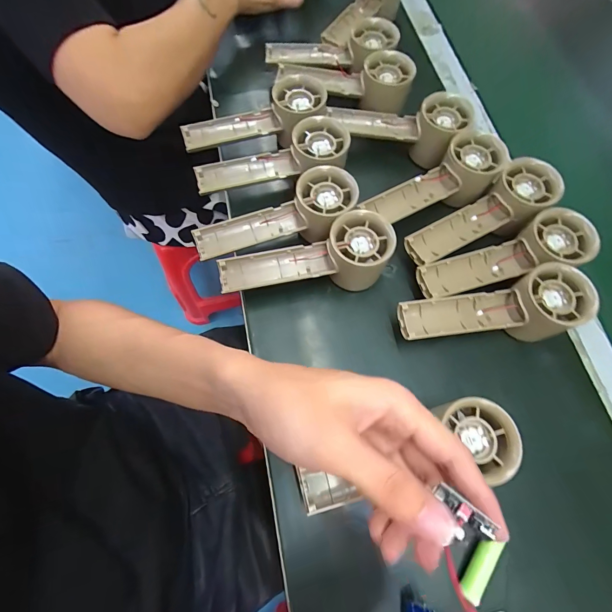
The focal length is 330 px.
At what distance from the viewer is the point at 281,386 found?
0.170 metres

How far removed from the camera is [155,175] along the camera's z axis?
584 mm

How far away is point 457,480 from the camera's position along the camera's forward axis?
0.159m

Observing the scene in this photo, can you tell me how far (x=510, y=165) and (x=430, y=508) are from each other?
0.324 m

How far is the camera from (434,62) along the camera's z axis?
1.568 ft

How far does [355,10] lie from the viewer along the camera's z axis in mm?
453

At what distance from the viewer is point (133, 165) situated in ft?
1.831

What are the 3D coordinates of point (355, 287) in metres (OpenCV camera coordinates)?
(0.048, -0.018, 0.325)

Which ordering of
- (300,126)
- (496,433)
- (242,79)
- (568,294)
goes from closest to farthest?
(496,433), (568,294), (300,126), (242,79)

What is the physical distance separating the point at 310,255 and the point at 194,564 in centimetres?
37.5

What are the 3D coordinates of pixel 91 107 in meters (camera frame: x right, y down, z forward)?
(-0.220, -0.204, 0.344)

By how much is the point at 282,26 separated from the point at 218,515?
26.30 inches

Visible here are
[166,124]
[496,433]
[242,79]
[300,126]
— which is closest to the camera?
[496,433]

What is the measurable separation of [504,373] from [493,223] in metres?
0.151

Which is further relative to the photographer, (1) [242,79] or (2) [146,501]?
(1) [242,79]

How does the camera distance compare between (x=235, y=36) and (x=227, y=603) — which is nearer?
(x=227, y=603)

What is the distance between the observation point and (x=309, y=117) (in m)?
0.338

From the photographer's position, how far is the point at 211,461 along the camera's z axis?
1.372 ft

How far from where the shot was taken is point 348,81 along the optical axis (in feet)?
1.325

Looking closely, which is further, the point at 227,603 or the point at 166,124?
the point at 166,124

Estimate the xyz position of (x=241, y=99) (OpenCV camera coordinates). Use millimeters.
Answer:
(-86, -275, 446)

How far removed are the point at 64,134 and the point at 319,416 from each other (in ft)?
1.951

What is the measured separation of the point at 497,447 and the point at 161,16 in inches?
19.72
